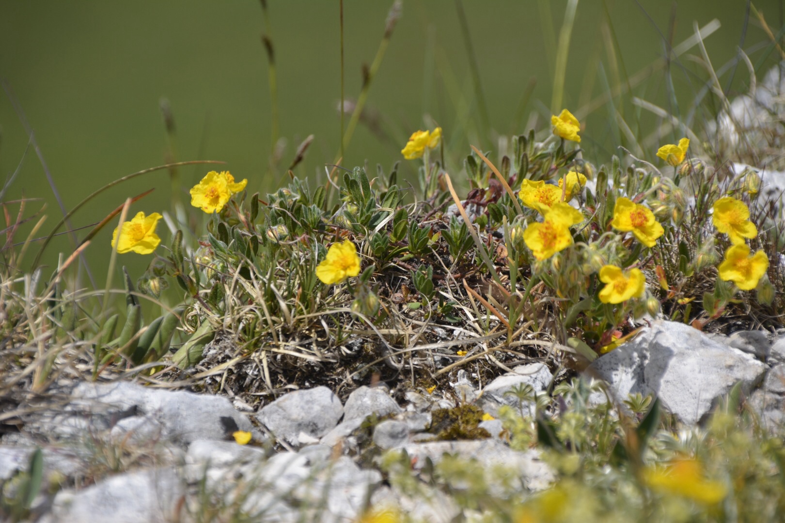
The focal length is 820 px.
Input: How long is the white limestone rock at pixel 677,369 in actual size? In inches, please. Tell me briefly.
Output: 3.1 inches.
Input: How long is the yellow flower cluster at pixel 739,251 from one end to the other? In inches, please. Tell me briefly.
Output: close to 1.7 inches
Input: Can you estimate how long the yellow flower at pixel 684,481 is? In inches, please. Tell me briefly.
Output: close to 1.0 inches
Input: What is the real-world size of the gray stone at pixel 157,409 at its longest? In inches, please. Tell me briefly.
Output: 3.1 inches.
